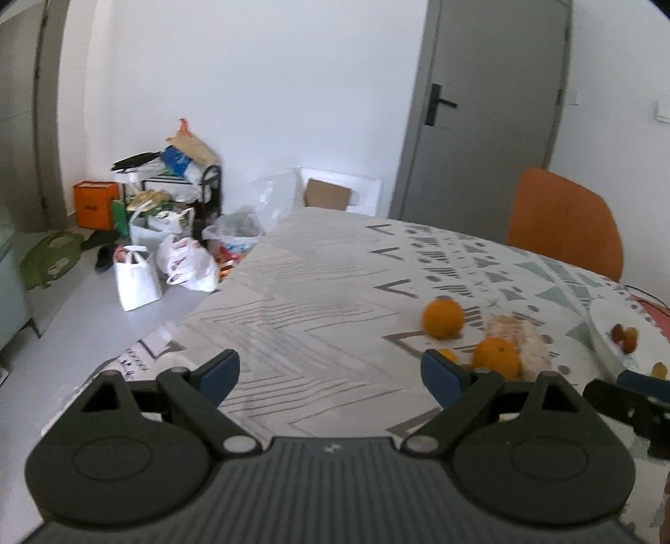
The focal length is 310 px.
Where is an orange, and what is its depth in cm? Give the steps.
Location: (443, 316)
Opposite edges: (443, 299), (443, 339)
Apparent span = 339 - 299 = 40 px
Physical span: about 3.5 cm
Distance = focal length * physical span / apparent span = 310 * 3.5 / 40 = 27.1 cm
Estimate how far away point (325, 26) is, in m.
1.21
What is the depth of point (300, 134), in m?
1.53
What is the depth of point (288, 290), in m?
0.30
